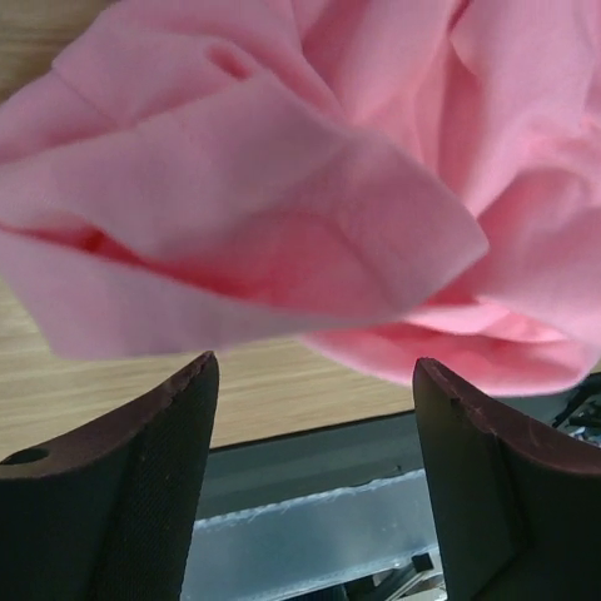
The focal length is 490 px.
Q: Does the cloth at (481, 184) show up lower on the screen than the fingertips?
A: no
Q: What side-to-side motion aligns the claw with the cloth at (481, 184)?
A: right 46 millimetres
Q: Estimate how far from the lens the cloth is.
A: about 138 millimetres
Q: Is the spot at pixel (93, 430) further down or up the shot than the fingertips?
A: down
